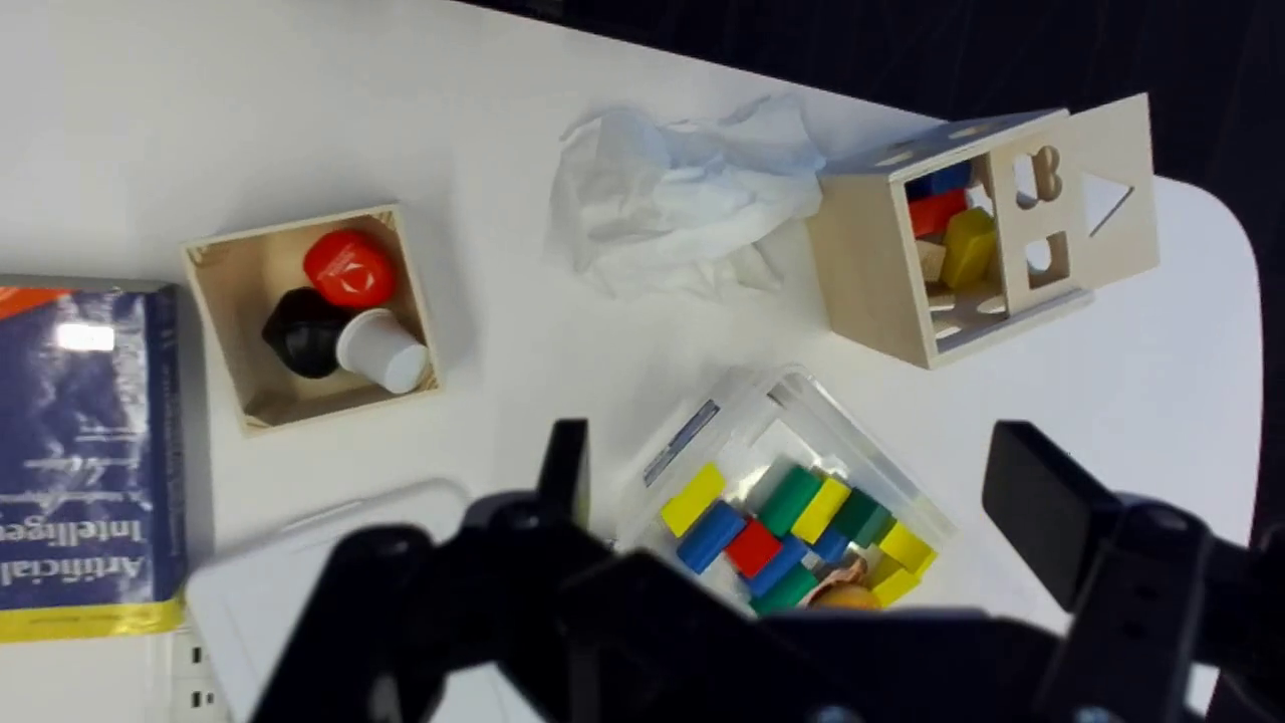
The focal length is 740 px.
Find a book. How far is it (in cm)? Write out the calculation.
Location: (80, 401)
Opposite edges: (93, 287), (93, 636)
Span in the image = 636 - 287 = 349 px
True span ≈ 23.1 cm
Depth = focal length * true span / span in the image = 740 * 23.1 / 349 = 49.0 cm
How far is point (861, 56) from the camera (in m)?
1.353
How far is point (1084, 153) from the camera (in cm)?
51.3
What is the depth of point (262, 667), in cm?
54.3
